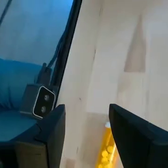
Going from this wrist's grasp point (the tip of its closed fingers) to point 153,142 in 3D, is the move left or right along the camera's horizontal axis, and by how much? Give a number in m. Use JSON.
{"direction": "right", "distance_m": 0.022}

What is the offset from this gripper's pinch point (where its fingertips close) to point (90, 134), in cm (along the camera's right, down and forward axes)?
(0.5, 5.4, 10.7)

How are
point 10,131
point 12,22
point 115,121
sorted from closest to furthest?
point 115,121
point 10,131
point 12,22

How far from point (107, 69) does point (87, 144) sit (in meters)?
0.12

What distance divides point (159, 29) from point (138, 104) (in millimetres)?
134

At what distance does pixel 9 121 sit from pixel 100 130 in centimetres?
35.4

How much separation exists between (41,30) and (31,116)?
1.24 m

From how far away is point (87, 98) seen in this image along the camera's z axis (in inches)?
9.44

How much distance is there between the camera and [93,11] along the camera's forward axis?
1.027ft

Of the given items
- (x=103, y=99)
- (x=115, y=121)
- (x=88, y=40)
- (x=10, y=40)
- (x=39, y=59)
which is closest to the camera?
(x=115, y=121)

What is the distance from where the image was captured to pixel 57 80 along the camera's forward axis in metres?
0.27

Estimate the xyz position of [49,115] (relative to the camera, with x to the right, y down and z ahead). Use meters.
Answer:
(-0.019, 0.018, 0.083)

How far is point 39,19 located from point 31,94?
4.411ft

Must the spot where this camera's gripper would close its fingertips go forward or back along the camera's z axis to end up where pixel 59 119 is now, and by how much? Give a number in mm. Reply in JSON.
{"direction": "back", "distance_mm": 31}

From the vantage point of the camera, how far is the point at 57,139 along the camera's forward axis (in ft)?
0.25

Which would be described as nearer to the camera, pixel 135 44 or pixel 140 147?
pixel 140 147

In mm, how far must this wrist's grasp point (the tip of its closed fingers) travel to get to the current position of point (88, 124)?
121

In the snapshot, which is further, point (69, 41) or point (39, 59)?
point (39, 59)

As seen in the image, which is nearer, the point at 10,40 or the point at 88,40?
the point at 88,40

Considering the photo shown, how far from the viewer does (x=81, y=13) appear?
12.59 inches

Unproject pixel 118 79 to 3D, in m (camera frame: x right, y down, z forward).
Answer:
(0.053, -0.007, 0.238)

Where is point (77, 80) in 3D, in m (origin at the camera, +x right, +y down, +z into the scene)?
(-0.011, -0.007, 0.258)

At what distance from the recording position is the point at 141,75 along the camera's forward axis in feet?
0.76

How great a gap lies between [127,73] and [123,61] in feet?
0.08

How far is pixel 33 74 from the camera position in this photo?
51.6cm

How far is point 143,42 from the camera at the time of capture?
252 millimetres

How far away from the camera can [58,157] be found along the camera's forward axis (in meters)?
0.08
